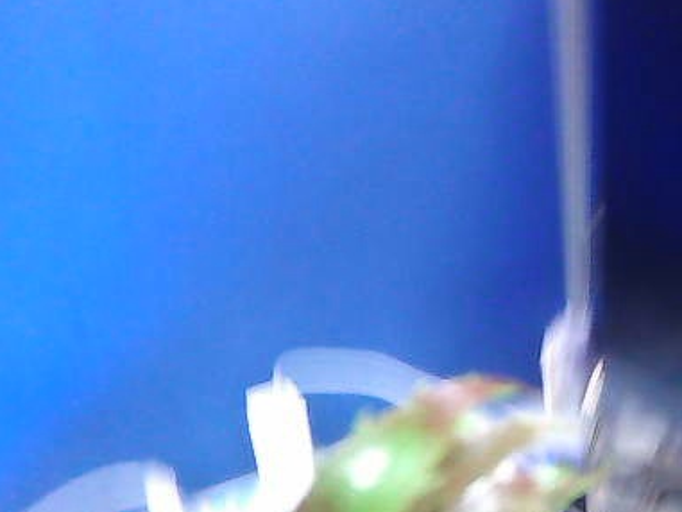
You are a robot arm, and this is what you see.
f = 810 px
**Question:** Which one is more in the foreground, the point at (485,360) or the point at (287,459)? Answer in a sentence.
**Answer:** Checking the point at (485,360) against the point at (287,459), the one with less depth is the point at (287,459).

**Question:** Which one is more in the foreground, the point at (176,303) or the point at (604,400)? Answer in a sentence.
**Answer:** Checking the point at (176,303) against the point at (604,400), the one with less depth is the point at (604,400).

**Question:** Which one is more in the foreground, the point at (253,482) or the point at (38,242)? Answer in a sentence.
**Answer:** Checking the point at (253,482) against the point at (38,242), the one with less depth is the point at (38,242).

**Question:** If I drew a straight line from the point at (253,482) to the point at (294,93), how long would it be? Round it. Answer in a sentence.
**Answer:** The vector from the point at (253,482) to the point at (294,93) has a length of 0.29 m.

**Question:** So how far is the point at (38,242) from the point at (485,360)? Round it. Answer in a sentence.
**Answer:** The estimated distance from the point at (485,360) to the point at (38,242) is 0.37 m.

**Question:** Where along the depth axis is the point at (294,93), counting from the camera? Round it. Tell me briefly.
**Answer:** The depth of the point at (294,93) is 0.56 m.

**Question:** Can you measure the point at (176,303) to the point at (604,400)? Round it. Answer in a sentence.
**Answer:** Going straight from the point at (176,303) to the point at (604,400) covers 0.29 m.

